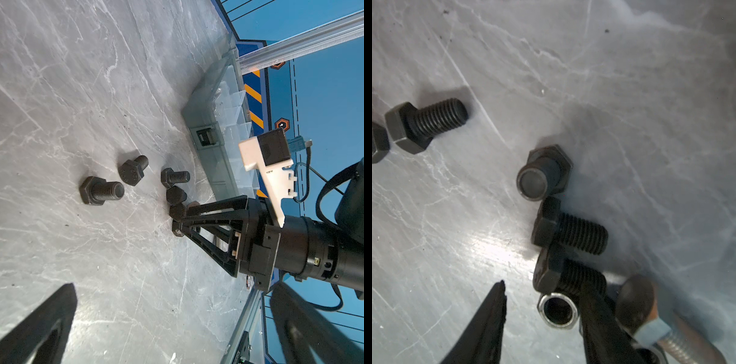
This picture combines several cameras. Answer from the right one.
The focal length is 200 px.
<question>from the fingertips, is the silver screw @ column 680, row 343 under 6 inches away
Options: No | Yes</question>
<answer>Yes</answer>
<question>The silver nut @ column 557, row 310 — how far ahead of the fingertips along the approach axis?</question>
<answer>0.2 inches</answer>
